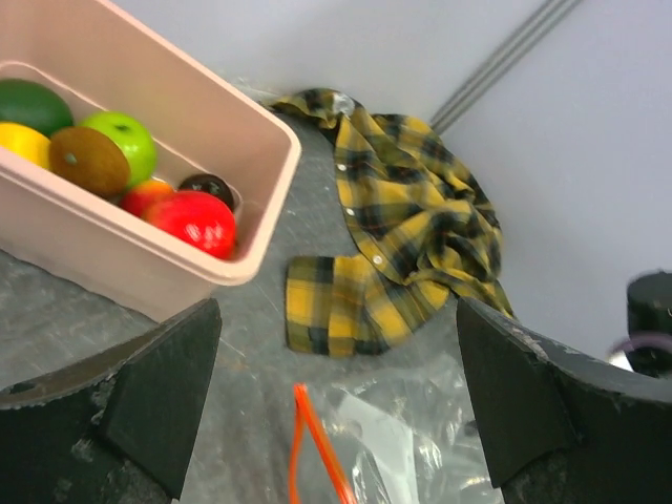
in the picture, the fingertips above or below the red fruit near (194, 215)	below
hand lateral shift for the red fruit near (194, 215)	left 4.3 inches
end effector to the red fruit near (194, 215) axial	5.6 inches
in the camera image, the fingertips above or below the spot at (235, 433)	above
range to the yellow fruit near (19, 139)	12.5 inches
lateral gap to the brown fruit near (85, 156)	left 7.8 inches
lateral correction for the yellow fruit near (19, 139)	left
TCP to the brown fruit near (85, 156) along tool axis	7.1 inches
